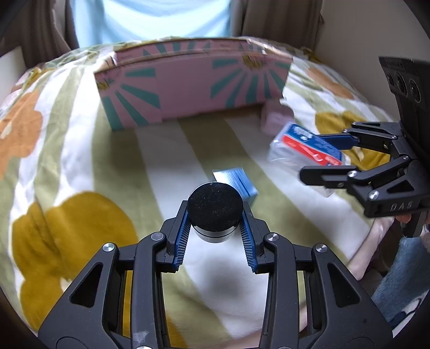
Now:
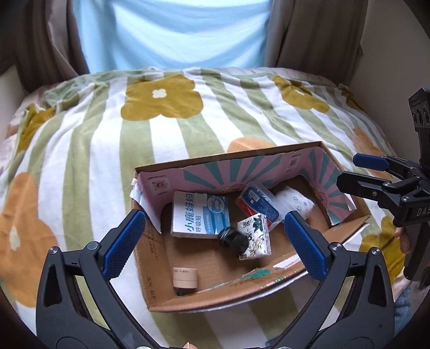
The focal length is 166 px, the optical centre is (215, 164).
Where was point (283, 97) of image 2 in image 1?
hidden
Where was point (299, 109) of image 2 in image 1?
hidden
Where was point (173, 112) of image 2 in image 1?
hidden
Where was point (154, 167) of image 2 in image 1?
[126, 49]
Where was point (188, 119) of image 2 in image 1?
hidden
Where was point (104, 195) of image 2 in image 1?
[89, 86]
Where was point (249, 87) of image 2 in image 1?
hidden
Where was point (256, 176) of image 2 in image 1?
hidden
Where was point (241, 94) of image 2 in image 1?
hidden
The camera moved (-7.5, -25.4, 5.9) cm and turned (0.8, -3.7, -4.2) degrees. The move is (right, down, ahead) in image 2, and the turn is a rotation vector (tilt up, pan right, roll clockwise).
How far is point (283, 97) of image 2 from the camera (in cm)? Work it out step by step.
Same point in image 1: hidden, so can't triangulate
Estimated depth ≈ 55.3 cm
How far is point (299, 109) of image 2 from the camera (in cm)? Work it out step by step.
Same point in image 1: hidden, so can't triangulate
Estimated depth ≈ 51.3 cm
